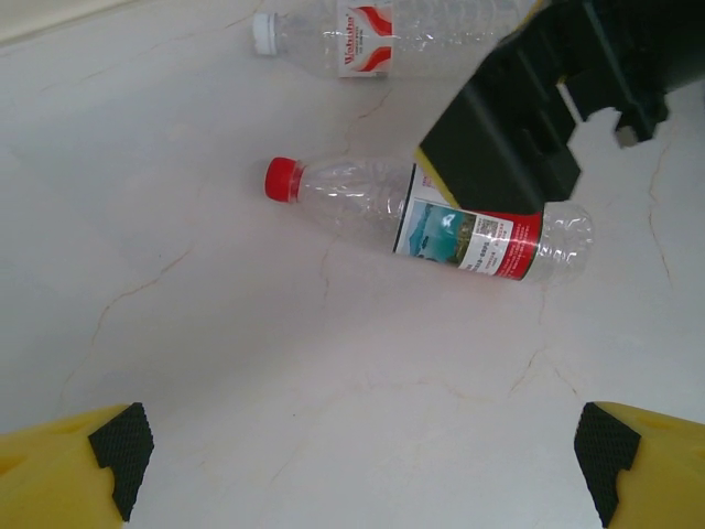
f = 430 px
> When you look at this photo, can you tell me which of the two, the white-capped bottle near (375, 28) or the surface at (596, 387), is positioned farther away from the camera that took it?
the white-capped bottle near (375, 28)
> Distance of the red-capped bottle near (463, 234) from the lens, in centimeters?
28.3 centimeters
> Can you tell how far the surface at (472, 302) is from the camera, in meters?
0.320 meters
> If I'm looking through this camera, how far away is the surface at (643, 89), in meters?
0.161 meters
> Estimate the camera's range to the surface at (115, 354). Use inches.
11.6 inches
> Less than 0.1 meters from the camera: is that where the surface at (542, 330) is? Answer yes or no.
no
